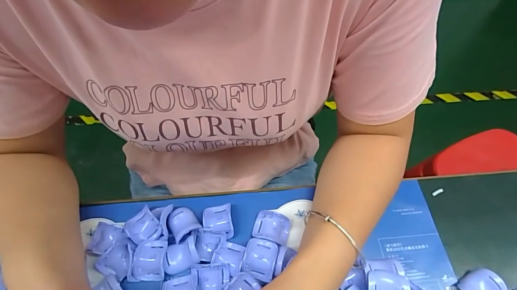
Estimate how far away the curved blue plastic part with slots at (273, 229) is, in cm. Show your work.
Endpoints: (255, 221), (289, 232)
True span ≈ 3.9 cm
Span in pixels = √((289 - 255)² + (232 - 221)²) = 36 px
Focal length ≈ 280 px
Depth = focal length × true span / span in pixels = 280 × 3.9 / 36 = 30.3 cm
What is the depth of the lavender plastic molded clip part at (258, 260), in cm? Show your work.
Endpoints: (268, 240), (259, 281)
True span ≈ 4.1 cm
Span in pixels = √((268 - 259)² + (281 - 240)²) = 42 px
Depth = focal length × true span / span in pixels = 280 × 4.1 / 42 = 27.3 cm
